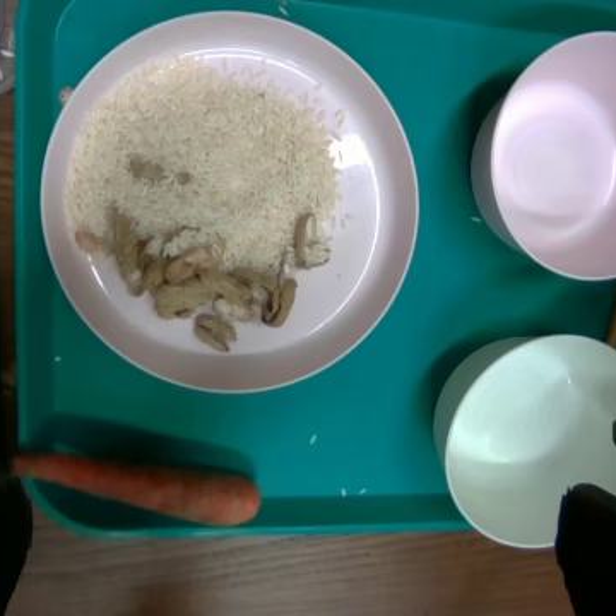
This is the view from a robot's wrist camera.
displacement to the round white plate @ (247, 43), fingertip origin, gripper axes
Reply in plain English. About 2.4 cm to the left, 7.0 cm up and 23.0 cm forward.
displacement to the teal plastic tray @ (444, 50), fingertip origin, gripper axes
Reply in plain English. About 7.9 cm to the right, 6.7 cm up and 25.7 cm forward.
